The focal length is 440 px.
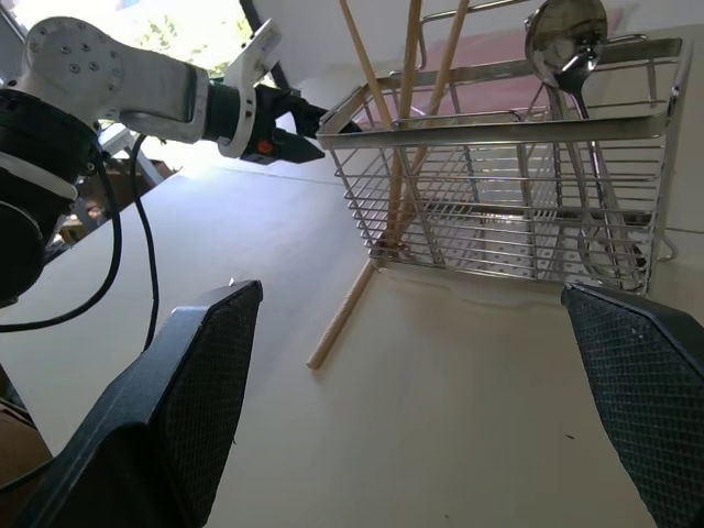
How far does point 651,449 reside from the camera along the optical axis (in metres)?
0.071

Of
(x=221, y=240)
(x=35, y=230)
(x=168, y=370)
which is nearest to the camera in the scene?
(x=168, y=370)

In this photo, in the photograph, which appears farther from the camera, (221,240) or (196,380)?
(221,240)

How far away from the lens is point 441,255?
34.0cm

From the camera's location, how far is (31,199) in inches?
10.15

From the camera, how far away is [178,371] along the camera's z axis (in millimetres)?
63

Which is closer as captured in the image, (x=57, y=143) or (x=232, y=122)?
(x=57, y=143)

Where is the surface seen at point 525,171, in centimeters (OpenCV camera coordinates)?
(10.0, -5.2, 24.4)

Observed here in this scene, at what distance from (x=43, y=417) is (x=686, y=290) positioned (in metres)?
0.521

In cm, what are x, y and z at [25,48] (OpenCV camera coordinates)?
(-19.6, -13.1, 26.2)

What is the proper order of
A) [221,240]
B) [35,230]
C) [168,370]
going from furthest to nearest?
[221,240], [35,230], [168,370]

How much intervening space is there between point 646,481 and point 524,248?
0.930 feet

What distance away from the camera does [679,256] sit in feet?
0.937

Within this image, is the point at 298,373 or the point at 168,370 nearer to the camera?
the point at 168,370

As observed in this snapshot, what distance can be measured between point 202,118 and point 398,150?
6.30 inches

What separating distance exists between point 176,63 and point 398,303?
0.813ft

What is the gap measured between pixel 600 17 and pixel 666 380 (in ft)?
0.844

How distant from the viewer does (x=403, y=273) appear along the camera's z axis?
0.374 m

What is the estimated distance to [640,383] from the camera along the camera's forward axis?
7.3cm

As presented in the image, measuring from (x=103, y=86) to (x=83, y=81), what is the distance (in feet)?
0.041

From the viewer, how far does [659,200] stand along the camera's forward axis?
23.0cm

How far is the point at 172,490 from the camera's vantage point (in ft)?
0.199

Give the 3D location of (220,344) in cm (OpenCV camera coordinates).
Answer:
(-2.2, 1.4, 7.6)
